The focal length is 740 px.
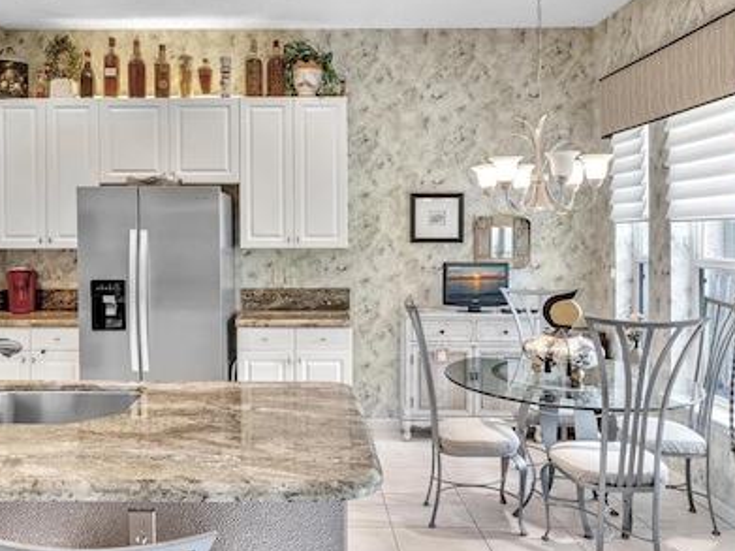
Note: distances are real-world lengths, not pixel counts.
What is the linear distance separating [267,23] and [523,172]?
92.3 inches

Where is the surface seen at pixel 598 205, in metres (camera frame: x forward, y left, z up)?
(5.24, -1.57, 0.48)

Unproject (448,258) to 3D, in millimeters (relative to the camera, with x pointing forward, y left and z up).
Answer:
(5282, -556, 121)

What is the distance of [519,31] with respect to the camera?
5229 millimetres

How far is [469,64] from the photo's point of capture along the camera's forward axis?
206 inches

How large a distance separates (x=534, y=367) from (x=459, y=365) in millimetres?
361

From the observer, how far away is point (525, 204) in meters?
3.54

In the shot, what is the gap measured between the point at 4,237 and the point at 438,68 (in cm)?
315

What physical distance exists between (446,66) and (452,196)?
2.96ft

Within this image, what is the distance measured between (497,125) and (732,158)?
6.17ft

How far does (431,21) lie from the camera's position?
498 cm

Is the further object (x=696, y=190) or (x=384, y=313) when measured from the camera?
(x=384, y=313)

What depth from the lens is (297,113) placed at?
4.82 m

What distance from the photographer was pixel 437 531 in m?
3.50

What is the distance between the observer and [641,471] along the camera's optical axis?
10.0 feet

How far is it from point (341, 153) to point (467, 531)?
2.48m

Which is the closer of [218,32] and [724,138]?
[724,138]

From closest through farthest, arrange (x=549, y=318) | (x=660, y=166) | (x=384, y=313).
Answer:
(x=549, y=318) < (x=660, y=166) < (x=384, y=313)

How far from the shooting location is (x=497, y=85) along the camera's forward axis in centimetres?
525

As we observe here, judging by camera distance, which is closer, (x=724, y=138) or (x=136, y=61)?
(x=724, y=138)

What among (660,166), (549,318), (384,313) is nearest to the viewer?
(549,318)

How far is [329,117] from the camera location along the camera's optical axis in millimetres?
4855

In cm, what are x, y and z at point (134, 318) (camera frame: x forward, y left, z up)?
(425, 136, -25)
